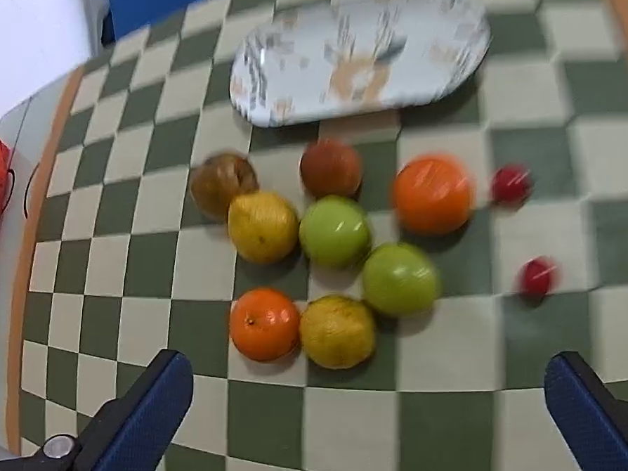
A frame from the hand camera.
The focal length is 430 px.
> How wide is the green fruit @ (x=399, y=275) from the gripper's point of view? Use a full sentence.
From the image, the width of the green fruit @ (x=399, y=275) is estimated at 60 mm.
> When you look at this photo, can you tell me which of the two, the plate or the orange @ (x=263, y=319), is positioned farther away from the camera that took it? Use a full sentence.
Of the plate and the orange @ (x=263, y=319), the camera is farther from the plate.
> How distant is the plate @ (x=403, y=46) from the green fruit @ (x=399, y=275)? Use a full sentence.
The direct distance between the green fruit @ (x=399, y=275) and the plate @ (x=403, y=46) works out to 252 mm.
